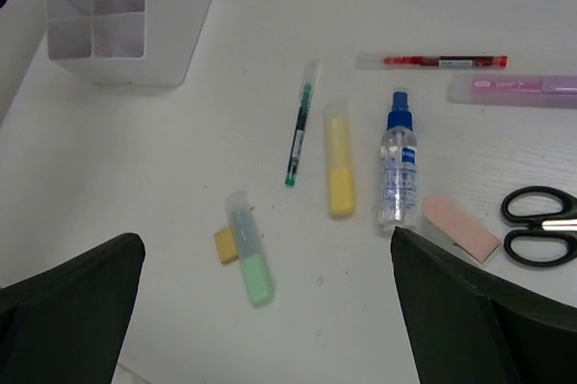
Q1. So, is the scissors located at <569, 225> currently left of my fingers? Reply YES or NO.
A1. NO

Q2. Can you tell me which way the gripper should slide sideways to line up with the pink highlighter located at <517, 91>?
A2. right

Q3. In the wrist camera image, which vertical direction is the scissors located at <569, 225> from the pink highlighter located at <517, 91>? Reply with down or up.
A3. down

